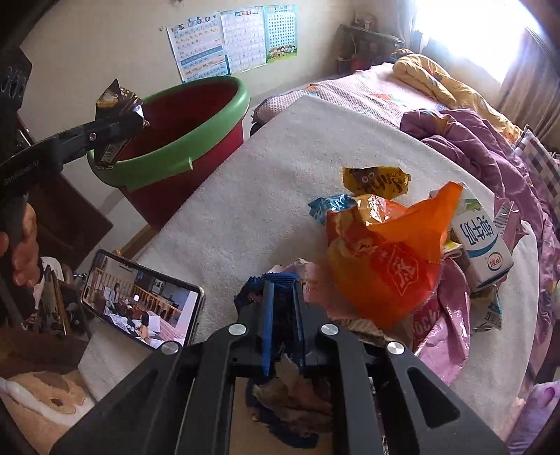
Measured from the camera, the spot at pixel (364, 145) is 257 millimetres away.
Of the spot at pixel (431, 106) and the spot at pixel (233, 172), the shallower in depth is the spot at pixel (233, 172).
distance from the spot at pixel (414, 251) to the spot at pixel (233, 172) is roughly 204 millimetres
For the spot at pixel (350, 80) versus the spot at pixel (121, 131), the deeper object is the spot at pixel (350, 80).
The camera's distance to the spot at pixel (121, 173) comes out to 174 millimetres.
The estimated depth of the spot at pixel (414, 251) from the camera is 112 millimetres.
